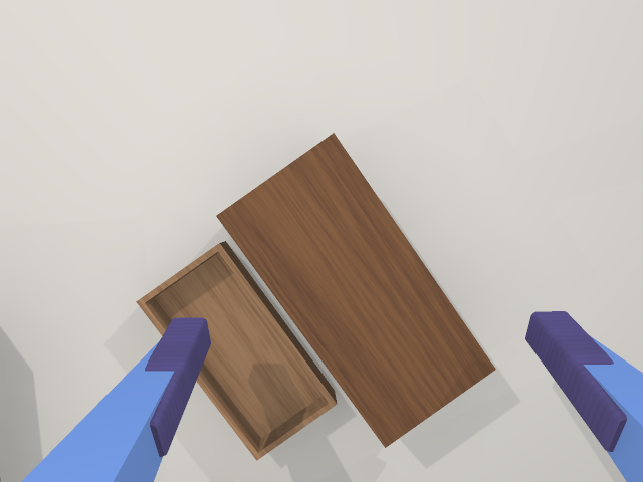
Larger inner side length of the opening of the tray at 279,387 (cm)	6.1 cm
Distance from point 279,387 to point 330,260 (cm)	5.4 cm
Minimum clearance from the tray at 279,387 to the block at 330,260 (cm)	0.7 cm
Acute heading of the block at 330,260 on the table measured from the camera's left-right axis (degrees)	55 deg
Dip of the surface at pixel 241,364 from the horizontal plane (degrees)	0 deg
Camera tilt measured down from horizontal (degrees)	86 deg
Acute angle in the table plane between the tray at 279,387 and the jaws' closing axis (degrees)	56 deg
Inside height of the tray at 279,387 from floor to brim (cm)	0.8 cm
